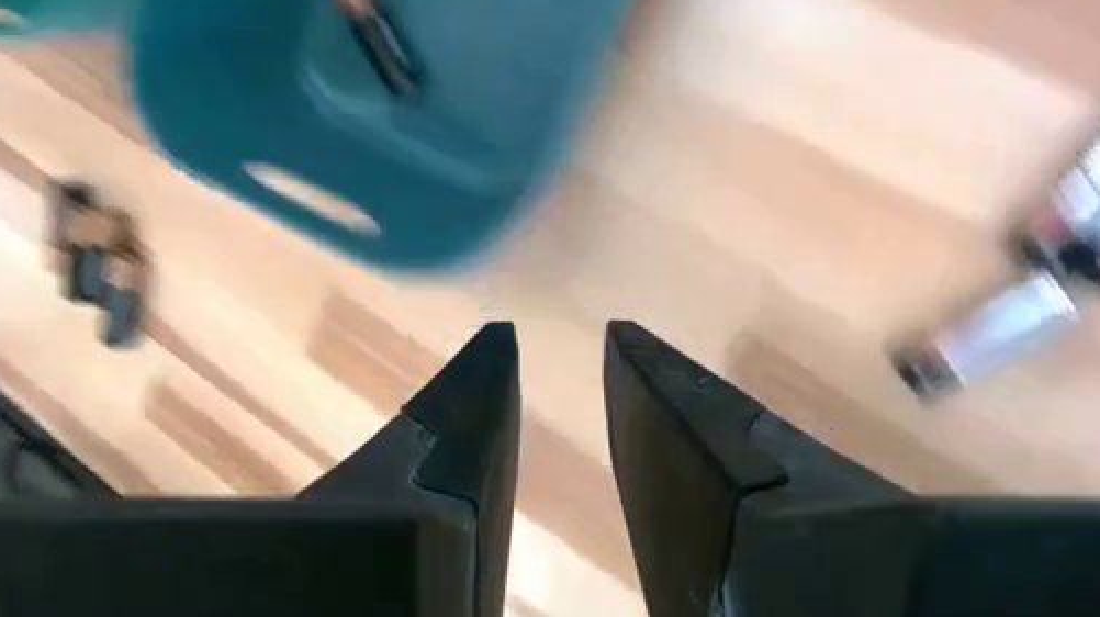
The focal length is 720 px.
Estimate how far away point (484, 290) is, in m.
0.282
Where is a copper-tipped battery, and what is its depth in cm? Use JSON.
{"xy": [374, 29], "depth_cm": 26.9}
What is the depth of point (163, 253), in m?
0.349
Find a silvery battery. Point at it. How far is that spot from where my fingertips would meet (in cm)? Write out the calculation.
Where the fingertips would meet: at (557, 359), depth ≈ 10.9 cm
Silvery battery: at (1008, 326), depth ≈ 21.0 cm
Ahead = object depth − fingertip depth = 21.0 − 10.9 = 10.1 cm
Right of the fingertips ≈ 14.4 cm
Down from the fingertips ≈ 0.8 cm
Distance = √(ahead² + right² + down²) = √(10.1² + 14.4² + 0.8²) = 17.6 cm
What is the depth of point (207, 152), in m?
0.237
